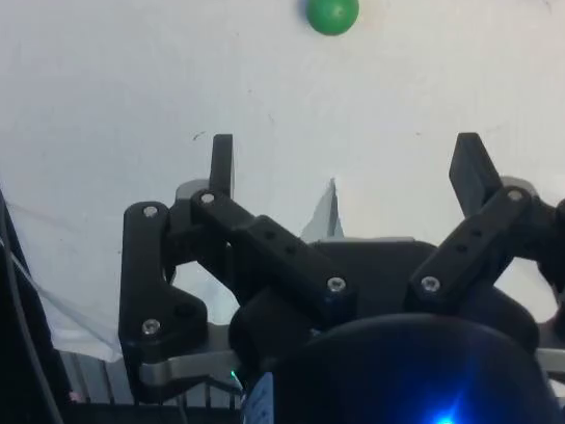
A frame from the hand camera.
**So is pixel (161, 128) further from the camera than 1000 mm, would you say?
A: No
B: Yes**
A

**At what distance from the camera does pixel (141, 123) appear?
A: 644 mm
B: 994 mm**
A

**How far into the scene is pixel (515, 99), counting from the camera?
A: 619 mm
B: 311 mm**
A

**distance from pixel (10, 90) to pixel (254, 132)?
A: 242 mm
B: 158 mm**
A

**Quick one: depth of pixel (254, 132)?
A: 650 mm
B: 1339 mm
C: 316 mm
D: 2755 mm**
A

